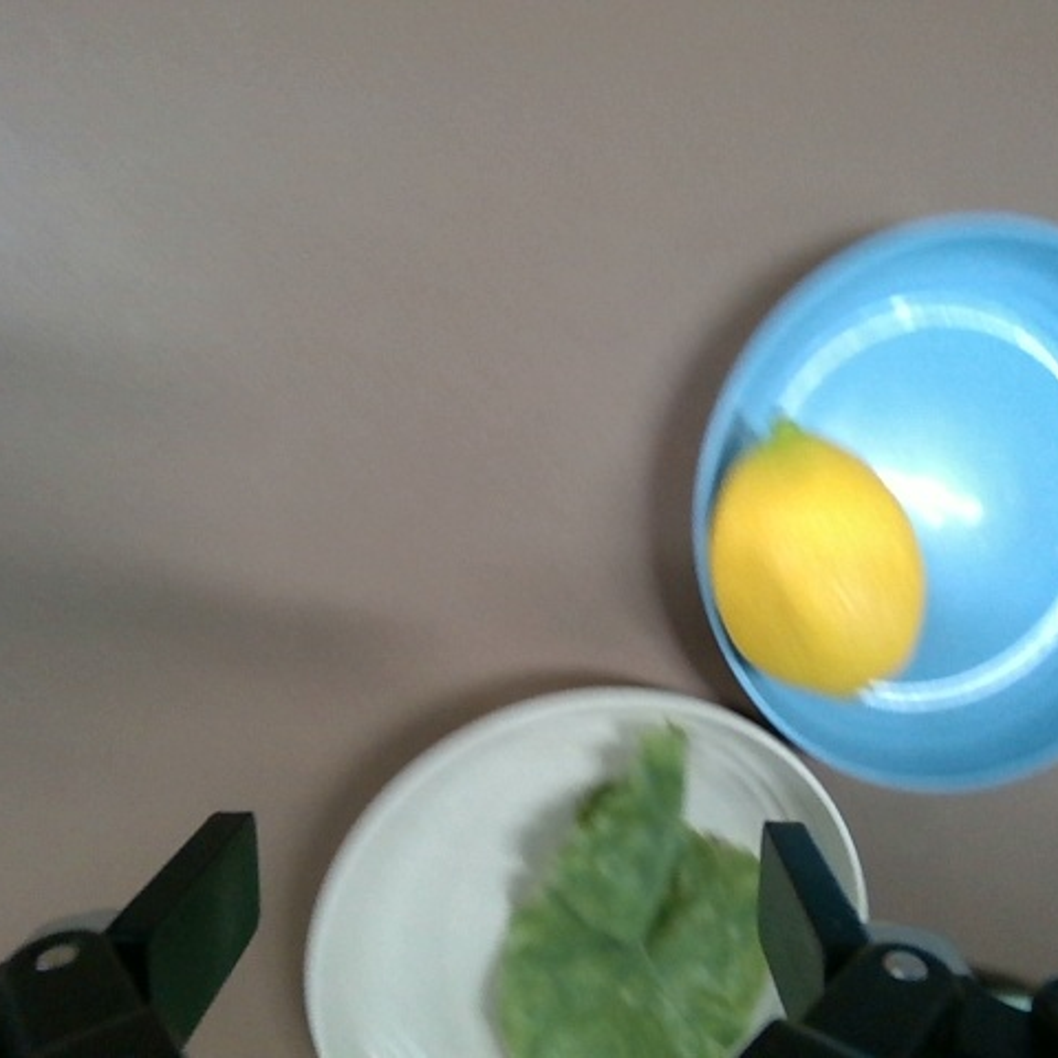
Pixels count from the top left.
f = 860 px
(1) The blue plate located at (986, 353), the lemon: which is bigger in real life?
Solution: the blue plate
(2) Down or up in the picture: which way must the blue plate located at (986, 353) go to end up at the lemon?
Solution: down
(3) Which horizontal direction in the frame leads the blue plate located at (986, 353) to the lemon?
Solution: left
